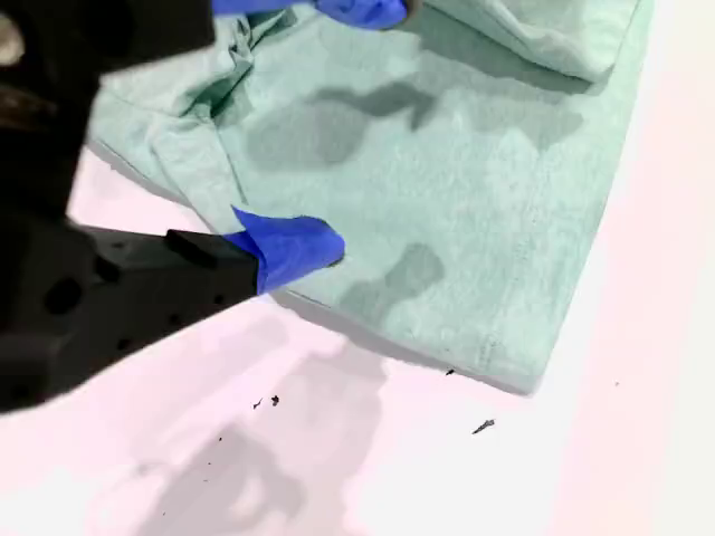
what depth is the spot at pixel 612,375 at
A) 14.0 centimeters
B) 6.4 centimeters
A) 14.0 centimeters
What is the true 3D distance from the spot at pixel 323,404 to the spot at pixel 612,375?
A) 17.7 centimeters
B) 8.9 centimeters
B) 8.9 centimeters
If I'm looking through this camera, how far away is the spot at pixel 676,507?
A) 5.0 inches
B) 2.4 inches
A) 5.0 inches
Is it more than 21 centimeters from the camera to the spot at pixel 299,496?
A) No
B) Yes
A) No
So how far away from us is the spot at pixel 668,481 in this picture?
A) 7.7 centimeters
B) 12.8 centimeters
B) 12.8 centimeters
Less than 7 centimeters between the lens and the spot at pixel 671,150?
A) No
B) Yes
A) No
